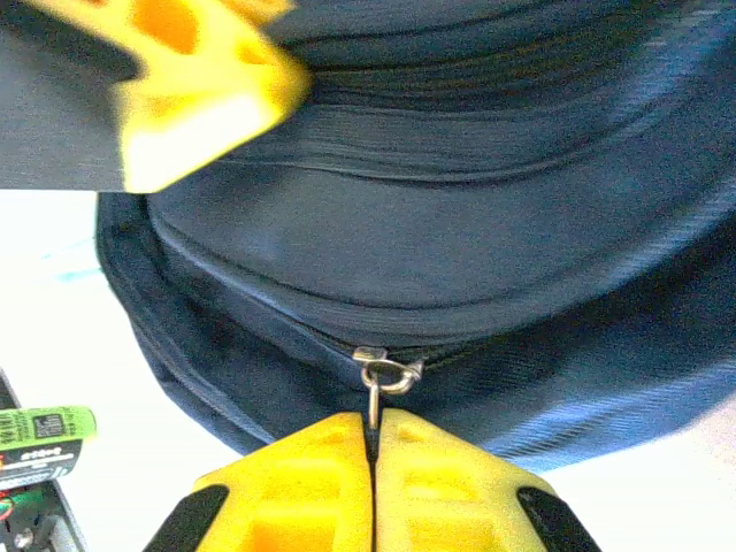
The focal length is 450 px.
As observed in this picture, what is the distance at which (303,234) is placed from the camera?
10.5 cm

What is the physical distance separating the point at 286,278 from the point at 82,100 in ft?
0.187

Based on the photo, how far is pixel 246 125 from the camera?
8.9 centimetres

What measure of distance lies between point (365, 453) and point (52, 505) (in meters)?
0.395

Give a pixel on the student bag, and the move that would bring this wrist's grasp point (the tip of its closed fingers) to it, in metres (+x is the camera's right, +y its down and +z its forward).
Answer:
[460, 254], offset (0.019, -0.038, 0.001)

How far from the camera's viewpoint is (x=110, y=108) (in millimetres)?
65

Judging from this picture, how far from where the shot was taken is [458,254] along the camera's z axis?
9.5cm

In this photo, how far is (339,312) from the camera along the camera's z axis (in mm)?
105

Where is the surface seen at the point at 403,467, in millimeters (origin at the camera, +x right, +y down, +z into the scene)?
(6, 30, 70)

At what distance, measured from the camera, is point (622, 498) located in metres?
0.149

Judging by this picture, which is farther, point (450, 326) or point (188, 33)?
point (450, 326)

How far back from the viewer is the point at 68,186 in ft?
0.284

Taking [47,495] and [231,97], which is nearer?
[231,97]

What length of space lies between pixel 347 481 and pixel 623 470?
12.7 centimetres

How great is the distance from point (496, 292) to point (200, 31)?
0.074 metres

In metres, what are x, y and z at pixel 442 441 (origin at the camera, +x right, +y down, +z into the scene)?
(0.013, 0.028, 0.077)

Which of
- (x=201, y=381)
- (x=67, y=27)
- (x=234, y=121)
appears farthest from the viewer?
(x=201, y=381)

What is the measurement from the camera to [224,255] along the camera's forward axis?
0.380 feet
